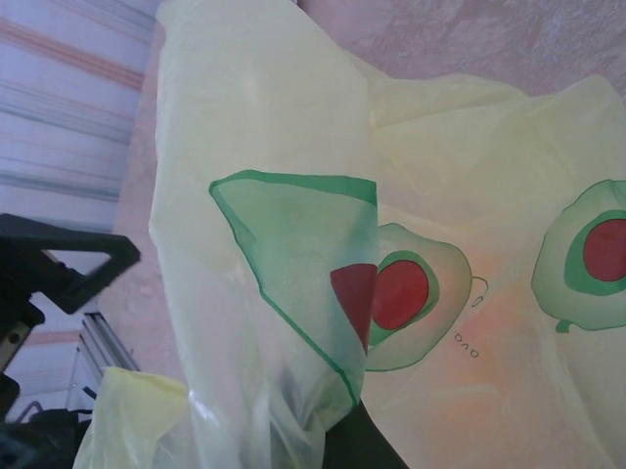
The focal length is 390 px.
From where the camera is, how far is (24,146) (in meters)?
0.634

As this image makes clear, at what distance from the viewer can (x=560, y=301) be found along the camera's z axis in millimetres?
203

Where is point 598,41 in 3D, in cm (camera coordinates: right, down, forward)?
(15.5, -10.3, 20.6)

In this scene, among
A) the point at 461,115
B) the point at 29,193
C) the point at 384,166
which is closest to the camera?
the point at 461,115

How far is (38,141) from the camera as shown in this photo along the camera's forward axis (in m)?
0.644

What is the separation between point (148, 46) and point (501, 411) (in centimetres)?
77.7

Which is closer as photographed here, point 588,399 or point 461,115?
point 588,399

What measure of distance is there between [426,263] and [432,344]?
0.053 metres

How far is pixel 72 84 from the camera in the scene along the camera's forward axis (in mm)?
651

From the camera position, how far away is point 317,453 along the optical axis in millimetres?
69

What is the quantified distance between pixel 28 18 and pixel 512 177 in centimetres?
73.0

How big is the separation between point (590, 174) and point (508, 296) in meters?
0.078

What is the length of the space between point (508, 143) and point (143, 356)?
0.547 meters

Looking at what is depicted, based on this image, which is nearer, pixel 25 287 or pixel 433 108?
pixel 25 287

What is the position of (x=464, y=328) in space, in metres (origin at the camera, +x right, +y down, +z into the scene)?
(0.095, 0.060, 0.237)

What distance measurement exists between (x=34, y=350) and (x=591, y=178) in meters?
0.909

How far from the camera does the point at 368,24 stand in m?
0.322

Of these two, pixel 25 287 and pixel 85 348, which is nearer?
pixel 25 287

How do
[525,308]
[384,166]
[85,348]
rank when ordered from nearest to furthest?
[525,308], [384,166], [85,348]

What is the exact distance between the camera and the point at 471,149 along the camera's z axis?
245 millimetres

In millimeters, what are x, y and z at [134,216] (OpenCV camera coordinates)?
(-295, -26, 642)

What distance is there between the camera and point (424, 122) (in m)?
0.273

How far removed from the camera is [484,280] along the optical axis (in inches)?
9.01
